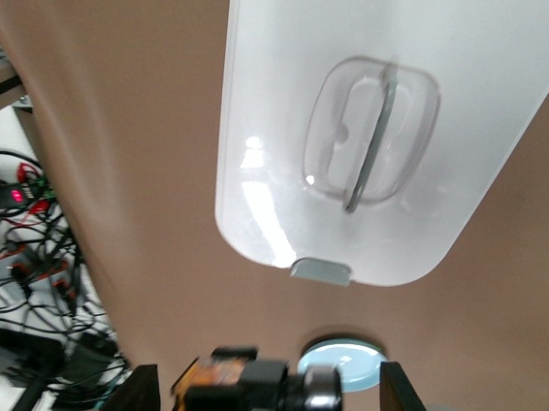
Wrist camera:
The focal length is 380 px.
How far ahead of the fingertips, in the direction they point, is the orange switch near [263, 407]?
3.9 centimetres
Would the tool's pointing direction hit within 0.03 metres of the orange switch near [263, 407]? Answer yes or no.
no
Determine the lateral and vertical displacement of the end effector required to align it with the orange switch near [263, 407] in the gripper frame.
left 0.6 centimetres and down 4.1 centimetres
